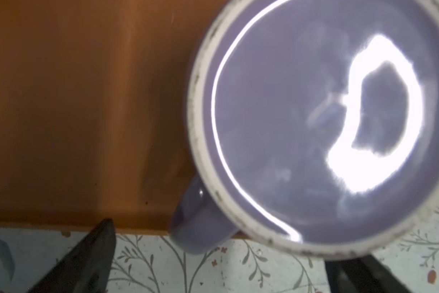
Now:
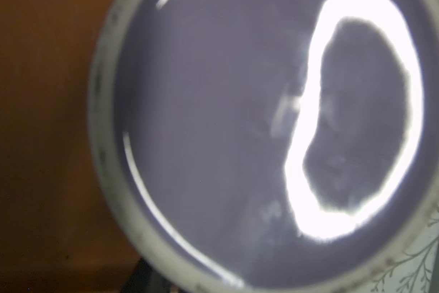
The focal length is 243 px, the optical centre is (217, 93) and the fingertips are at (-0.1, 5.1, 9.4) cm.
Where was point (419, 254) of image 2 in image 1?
out of view
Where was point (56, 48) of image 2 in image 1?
[142, 29]
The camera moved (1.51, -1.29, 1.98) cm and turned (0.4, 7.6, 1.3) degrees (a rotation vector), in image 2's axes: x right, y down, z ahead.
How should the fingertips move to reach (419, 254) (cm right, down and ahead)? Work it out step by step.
Same point in image 1: out of view, so can't triangulate
Depth ≈ 15.2 cm
Right of the camera ≈ 12.6 cm
Down from the camera ≈ 9.4 cm
From the fingertips = (right, down, depth) − fingertips = (12.6, 9.4, 15.2) − (-0.1, 5.1, 9.4) = (12.7, 4.3, 5.8) cm
Between the fingers? no
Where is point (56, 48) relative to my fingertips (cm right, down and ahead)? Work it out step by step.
Same point in image 1: (142, 29)
Lens distortion: small
Corrected for the turn = (142, 29) rotated by (-0.4, -7.6, -1.3) degrees = (104, 30)
Parallax in x = 104 − 56 = 48 px
Pixels from centre = 104 − 217 = -113 px
Depth = (focal length × move right − pixels from centre × move ahead) / parallax = (243 × 1.51 − (-113) × 1.98) / 48 = (366.93 − (-223.74)) / 48 = 590.67 / 48 = 12.3 cm
Right of the camera = (x − centre x) × depth / focal length = (56 − 217) × 12.3 / 243 = -8.1 cm
Down from the camera = (y − centre y) × depth / focal length = (48 − 93) × 12.3 / 243 = -2.3 cm
From the fingertips = (right, down, depth) − fingertips = (-8.1, -2.3, 12.3) − (-0.1, 5.1, 9.4) = (-8.0, -7.4, 2.9) cm
Between the fingers? no
